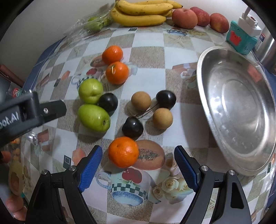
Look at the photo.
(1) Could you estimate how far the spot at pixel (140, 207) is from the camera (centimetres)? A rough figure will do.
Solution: Looks like 11cm.
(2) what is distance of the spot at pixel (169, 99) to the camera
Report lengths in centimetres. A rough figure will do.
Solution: It's roughly 13cm from the lens.
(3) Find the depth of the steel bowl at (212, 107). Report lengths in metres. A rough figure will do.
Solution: That's 0.13m.
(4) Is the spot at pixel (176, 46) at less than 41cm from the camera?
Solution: Yes.
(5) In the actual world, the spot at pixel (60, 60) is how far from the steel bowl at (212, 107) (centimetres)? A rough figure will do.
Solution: Best guess: 41cm.
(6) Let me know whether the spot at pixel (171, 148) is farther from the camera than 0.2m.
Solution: No.
